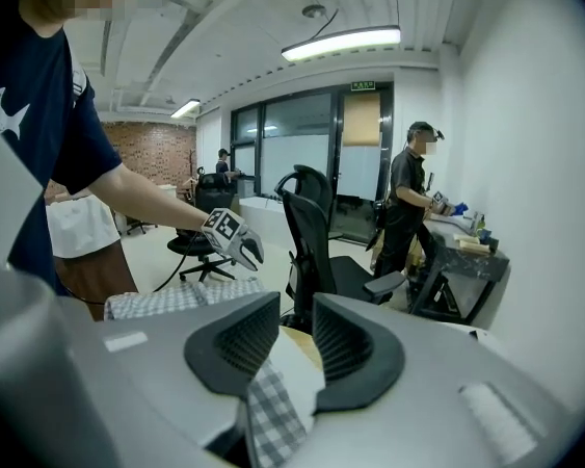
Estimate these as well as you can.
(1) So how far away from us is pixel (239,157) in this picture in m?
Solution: 3.48 metres
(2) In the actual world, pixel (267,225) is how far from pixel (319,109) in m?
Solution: 2.20 metres
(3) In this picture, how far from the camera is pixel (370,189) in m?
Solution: 2.29 metres
